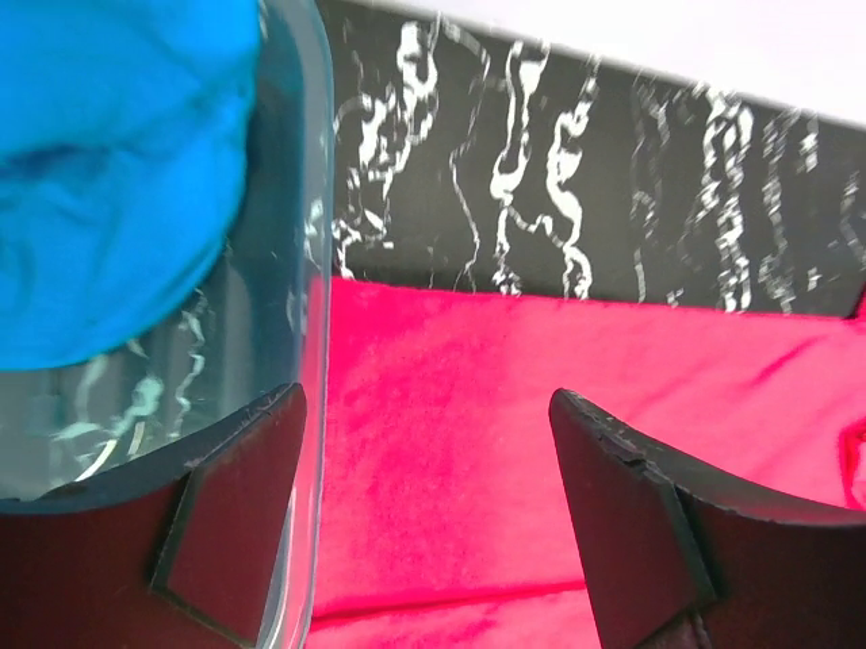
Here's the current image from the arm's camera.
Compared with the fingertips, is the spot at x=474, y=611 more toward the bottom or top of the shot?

Bottom.

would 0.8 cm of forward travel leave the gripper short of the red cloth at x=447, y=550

Yes.

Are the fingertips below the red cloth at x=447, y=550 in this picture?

No.

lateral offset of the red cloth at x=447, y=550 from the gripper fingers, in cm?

0.9 cm right.

